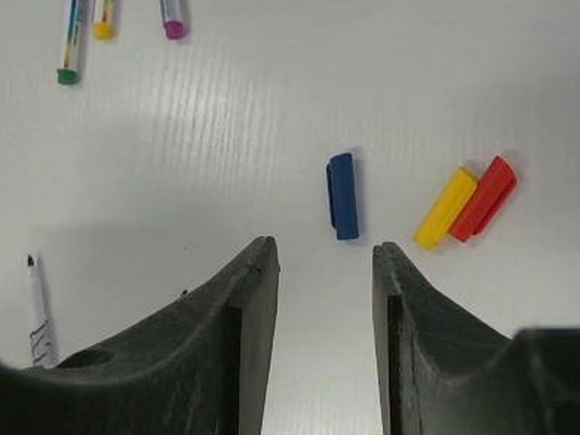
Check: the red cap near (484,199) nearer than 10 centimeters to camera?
No.
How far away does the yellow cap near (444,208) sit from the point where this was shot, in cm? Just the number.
26.5
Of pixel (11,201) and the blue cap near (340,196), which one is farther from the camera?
pixel (11,201)
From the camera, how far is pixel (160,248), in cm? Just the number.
32.6
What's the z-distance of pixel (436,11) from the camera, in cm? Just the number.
28.1
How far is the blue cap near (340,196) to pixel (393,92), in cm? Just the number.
5.9
